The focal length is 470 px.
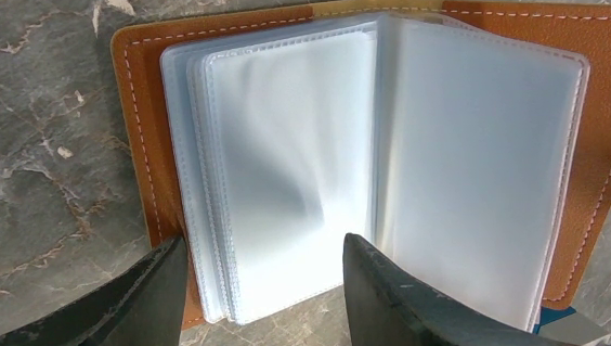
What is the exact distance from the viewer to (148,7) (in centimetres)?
11.8

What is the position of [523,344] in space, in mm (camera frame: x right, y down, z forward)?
(31, 24, 68)

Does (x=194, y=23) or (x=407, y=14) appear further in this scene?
(x=407, y=14)

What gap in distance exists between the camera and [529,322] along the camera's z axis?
0.143 meters

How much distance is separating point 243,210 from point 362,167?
0.044 m

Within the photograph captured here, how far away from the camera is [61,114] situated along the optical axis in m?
0.118

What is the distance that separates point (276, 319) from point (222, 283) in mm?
47

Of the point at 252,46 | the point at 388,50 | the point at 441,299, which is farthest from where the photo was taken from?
the point at 388,50

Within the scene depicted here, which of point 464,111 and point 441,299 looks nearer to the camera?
point 441,299

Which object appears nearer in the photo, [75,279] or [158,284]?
[158,284]

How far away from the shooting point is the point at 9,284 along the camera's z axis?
0.422 feet

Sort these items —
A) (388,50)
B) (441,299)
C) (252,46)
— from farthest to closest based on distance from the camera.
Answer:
(388,50), (252,46), (441,299)

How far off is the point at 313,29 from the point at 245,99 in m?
0.028

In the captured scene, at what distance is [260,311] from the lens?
0.158m

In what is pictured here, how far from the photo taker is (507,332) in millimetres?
77

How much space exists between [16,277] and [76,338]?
77mm

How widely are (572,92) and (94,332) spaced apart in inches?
4.50

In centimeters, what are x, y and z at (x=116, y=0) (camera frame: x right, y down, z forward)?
(-4.7, -4.3, 11.4)

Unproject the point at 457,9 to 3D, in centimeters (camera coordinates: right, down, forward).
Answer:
(4.8, -5.2, 15.5)

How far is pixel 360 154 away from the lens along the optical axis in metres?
0.155

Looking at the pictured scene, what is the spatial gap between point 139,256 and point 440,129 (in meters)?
0.101

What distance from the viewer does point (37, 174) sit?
0.121 meters

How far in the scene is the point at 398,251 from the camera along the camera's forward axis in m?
0.171
